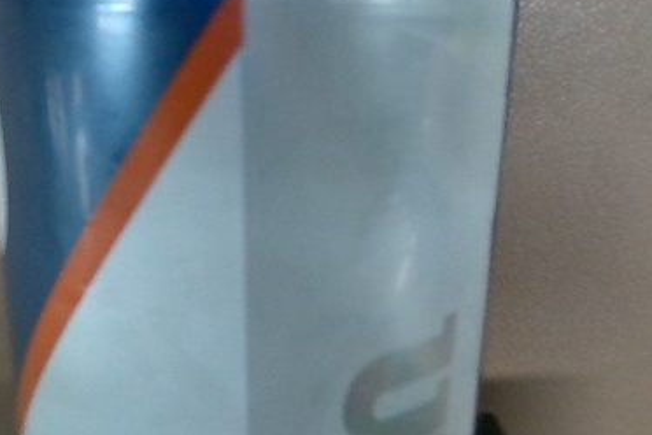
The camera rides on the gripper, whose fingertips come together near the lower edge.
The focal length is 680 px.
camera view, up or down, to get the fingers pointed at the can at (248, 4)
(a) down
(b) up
(b)
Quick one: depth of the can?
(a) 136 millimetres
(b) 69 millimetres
(b)
